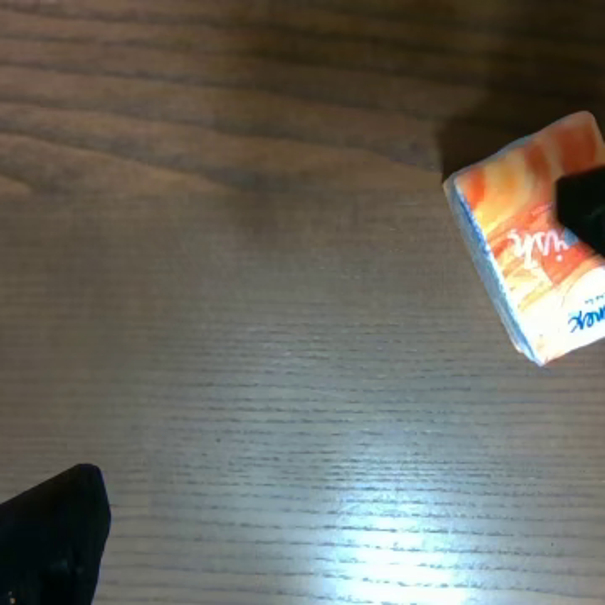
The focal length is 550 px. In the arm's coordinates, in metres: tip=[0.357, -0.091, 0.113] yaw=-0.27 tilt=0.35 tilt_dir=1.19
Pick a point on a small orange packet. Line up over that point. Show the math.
Small orange packet: at (567, 299)
Going straight down, the gripper lands at: (353, 357)
Error right in the picture ≈ 0.072 m
Error up in the picture ≈ 0.026 m
Picture right, in the arm's axes = (cos(yaw), sin(yaw)) = (cos(-0.27), sin(-0.27)) = (0.964, -0.267)
Picture up, in the arm's axes = (-sin(yaw), cos(yaw)) = (0.267, 0.964)
Move = error right × picture right + error up × picture up = 0.072 × (0.964, -0.267) + 0.026 × (0.267, 0.964) = (0.076, 0.006) m
Target = tip + move = (0.357, -0.091) + (0.076, 0.006) = (0.433, -0.085) m
Distance to move = √(0.076² + 0.006²) = 0.076 m
Already lined up (within 0.02 m)? 0.076 ≥ 0.02, so no
